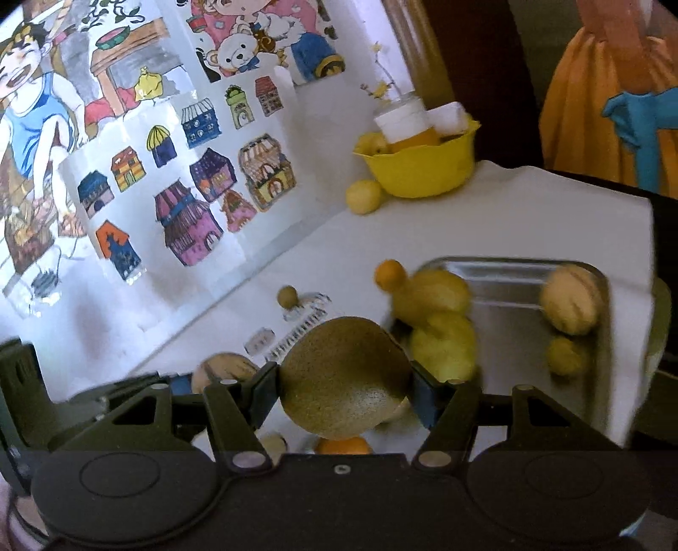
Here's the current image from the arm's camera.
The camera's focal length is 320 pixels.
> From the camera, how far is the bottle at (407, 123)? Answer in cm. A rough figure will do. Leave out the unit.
42
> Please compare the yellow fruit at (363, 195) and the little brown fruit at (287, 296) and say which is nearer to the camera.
little brown fruit
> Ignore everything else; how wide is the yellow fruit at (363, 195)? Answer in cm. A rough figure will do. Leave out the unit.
6
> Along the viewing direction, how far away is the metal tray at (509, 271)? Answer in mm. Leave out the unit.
288
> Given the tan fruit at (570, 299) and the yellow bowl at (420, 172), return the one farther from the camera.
yellow bowl
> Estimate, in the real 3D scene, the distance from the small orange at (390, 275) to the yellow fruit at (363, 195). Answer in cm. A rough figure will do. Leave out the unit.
21
